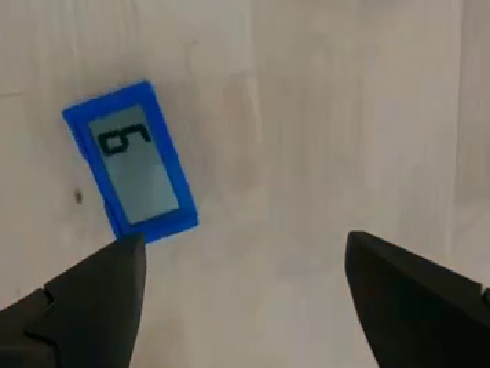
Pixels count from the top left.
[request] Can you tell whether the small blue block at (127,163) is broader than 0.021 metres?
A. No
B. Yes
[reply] B
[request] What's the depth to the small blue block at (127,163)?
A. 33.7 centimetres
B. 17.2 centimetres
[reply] B
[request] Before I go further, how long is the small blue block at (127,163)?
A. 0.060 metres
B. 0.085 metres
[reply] A
